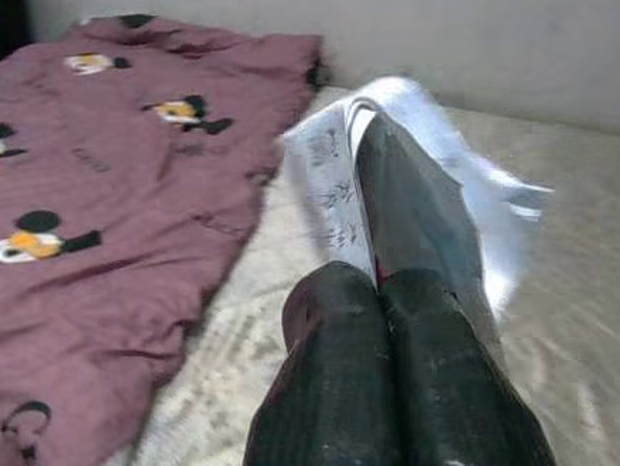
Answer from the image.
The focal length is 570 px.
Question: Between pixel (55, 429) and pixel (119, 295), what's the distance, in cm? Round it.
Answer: 19 centimetres

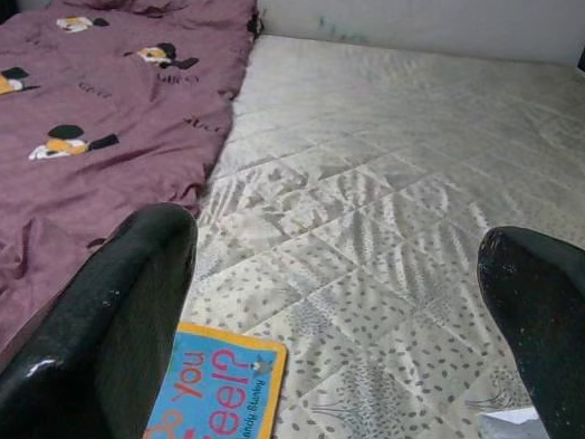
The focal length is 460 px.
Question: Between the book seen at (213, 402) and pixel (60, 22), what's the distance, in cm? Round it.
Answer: 124 centimetres

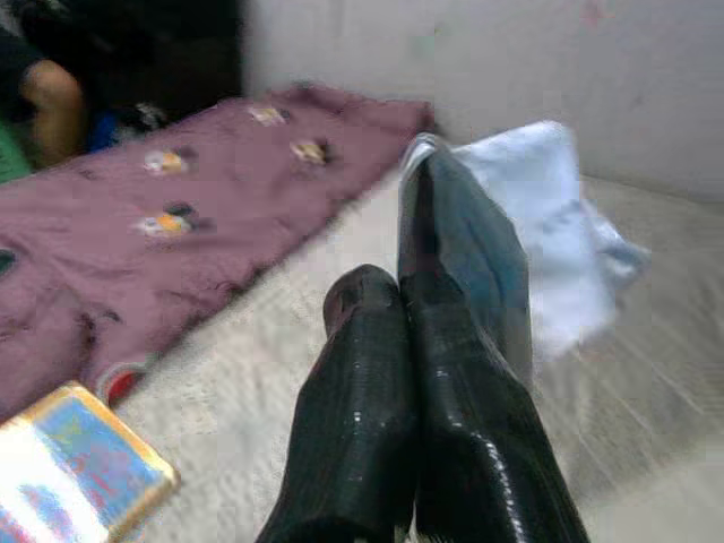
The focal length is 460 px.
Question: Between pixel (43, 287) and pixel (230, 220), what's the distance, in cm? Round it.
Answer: 33 centimetres

